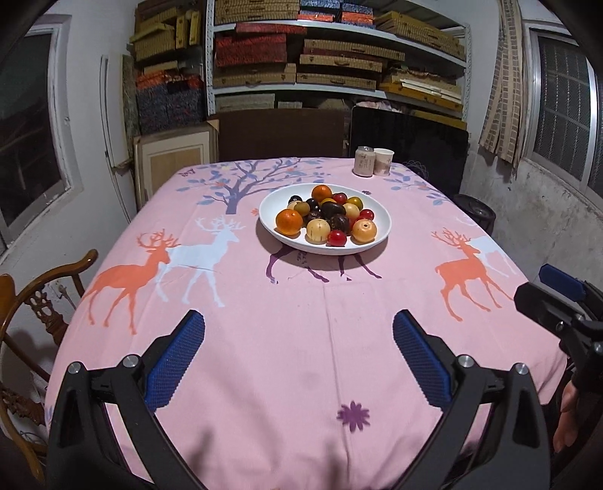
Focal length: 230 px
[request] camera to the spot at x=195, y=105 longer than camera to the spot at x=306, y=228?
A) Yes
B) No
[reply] A)
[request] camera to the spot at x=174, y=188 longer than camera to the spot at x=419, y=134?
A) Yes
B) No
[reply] B)
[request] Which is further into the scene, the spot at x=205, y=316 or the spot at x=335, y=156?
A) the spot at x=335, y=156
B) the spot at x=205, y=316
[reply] A)
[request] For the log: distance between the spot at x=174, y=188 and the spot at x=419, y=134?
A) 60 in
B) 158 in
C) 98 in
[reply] A)
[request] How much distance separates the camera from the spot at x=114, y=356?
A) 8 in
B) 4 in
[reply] A)
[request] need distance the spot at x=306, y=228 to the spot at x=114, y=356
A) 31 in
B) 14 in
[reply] B)
